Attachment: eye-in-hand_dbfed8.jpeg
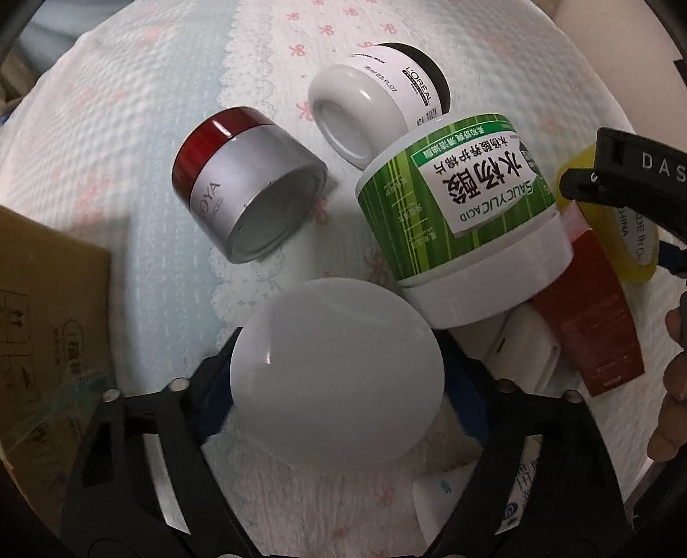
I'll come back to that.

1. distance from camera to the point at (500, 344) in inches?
4.7
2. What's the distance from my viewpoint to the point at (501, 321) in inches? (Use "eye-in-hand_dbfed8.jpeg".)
4.8
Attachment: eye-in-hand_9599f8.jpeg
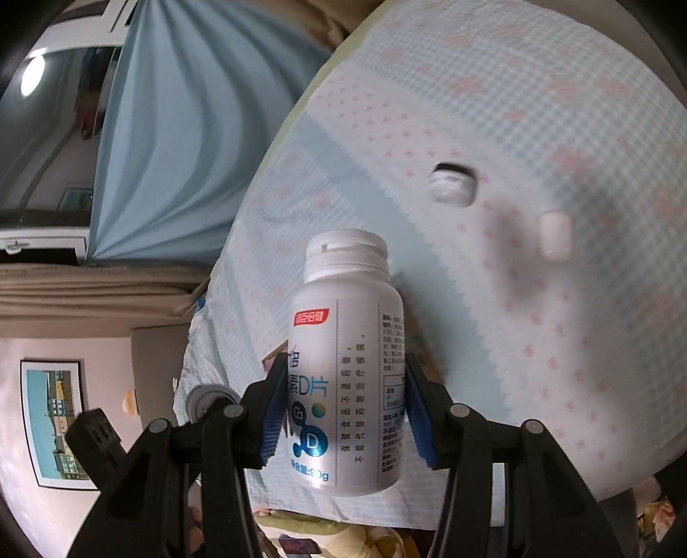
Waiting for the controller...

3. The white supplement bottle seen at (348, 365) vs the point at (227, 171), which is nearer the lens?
white supplement bottle seen at (348, 365)
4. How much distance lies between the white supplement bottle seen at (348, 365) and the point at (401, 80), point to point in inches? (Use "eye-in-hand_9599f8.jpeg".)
20.5
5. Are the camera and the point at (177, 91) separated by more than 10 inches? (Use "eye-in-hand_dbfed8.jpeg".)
no
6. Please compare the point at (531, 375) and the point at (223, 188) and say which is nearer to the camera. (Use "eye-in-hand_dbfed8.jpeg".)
point at (223, 188)
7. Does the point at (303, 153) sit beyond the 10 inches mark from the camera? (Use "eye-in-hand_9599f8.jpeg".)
yes
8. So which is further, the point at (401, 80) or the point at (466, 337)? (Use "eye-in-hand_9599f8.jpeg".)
point at (401, 80)
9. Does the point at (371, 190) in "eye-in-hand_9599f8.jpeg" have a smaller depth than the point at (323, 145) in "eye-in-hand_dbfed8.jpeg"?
no
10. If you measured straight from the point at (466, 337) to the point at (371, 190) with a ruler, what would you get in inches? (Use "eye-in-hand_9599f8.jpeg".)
11.5
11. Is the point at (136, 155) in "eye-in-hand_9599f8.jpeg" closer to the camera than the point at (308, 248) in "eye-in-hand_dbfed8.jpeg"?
no
